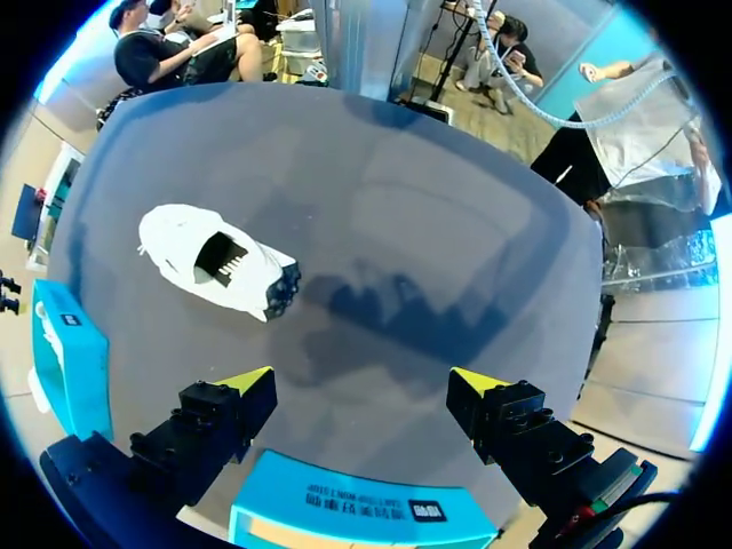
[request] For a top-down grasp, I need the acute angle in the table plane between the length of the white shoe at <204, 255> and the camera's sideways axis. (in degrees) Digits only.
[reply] 21
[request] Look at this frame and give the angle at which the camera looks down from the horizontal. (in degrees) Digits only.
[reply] 81
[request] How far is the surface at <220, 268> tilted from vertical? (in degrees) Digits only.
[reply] 89
